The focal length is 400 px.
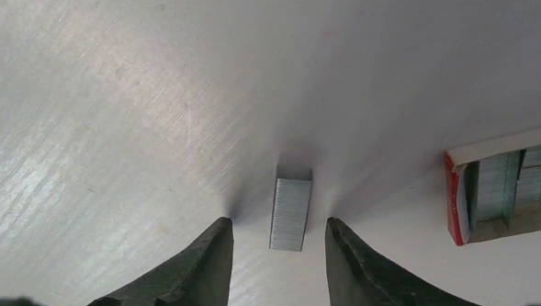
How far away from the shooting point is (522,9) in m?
0.104

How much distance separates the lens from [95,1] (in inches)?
4.30

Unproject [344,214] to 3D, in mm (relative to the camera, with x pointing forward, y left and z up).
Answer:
(147, -28, -23)

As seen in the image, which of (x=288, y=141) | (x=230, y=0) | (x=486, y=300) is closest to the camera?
(x=230, y=0)

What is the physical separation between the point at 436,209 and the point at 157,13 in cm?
11.4

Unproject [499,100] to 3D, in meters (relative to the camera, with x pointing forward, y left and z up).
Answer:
(0.118, -0.070, 0.016)

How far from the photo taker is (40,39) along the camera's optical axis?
116mm

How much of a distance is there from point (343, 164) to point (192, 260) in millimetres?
61

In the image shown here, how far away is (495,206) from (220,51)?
0.106 meters

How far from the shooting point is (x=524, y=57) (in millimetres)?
111

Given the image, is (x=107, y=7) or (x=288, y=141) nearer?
(x=107, y=7)

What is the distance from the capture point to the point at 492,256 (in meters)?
0.156

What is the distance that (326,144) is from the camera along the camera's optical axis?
0.130 meters

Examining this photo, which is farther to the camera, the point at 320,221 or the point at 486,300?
the point at 486,300

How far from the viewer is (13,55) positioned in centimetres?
11.9

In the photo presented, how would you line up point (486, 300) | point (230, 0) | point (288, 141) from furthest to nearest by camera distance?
1. point (486, 300)
2. point (288, 141)
3. point (230, 0)

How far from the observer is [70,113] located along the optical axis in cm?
12.9

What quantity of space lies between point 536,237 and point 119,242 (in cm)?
16.7

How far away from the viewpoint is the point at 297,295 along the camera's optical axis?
0.175m

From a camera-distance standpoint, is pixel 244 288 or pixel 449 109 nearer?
pixel 449 109

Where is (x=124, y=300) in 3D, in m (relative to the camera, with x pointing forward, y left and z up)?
(0.074, 0.028, -0.028)

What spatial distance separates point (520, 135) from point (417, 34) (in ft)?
0.161

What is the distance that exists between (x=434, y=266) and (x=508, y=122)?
69mm
